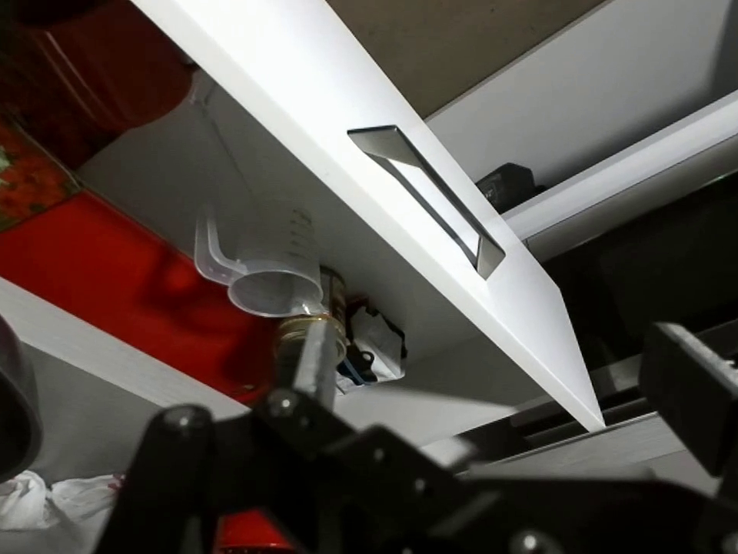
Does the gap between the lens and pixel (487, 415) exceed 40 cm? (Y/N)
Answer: Y
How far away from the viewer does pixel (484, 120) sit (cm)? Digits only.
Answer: 122.2
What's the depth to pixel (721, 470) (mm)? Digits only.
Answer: 125
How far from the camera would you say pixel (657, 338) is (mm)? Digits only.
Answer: 152
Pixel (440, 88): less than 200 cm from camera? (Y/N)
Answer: Y
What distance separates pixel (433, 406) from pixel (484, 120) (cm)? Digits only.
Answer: 74.6
